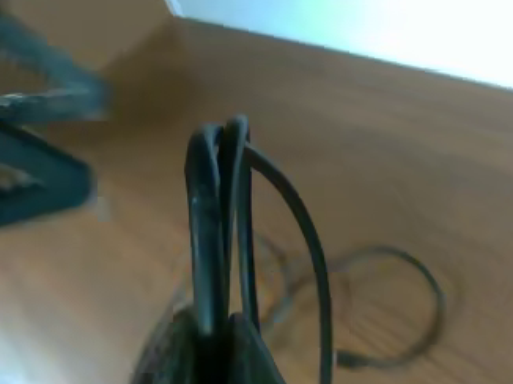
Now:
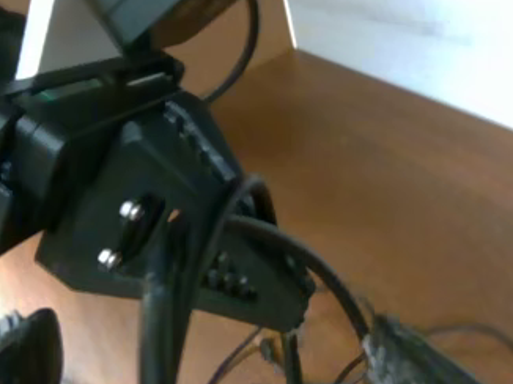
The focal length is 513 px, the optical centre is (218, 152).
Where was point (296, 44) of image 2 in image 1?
[178, 13]
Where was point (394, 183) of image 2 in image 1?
[289, 131]
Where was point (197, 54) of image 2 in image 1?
[77, 36]
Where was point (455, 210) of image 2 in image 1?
[347, 146]
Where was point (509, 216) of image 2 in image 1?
[395, 142]
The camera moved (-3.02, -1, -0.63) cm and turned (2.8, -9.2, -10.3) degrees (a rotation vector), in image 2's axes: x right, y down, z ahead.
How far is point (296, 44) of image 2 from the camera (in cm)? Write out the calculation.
Same point in image 1: (178, 13)
Lens distortion: small
With the camera's turn undone = (178, 13) rotated by (-2.8, 9.2, 10.3) degrees = (283, 41)
Parallax in x = 283 - 296 = -13 px
Pixels from centre = 283 - 218 = 65 px
Depth = (focal length * move right - pixels from centre * move ahead) / parallax = (513 * (-3.02) - 65 * (-0.63)) / (-13) = (-1549.26 - (-40.95)) / (-13) = -1508.31 / (-13) = 116.0 cm
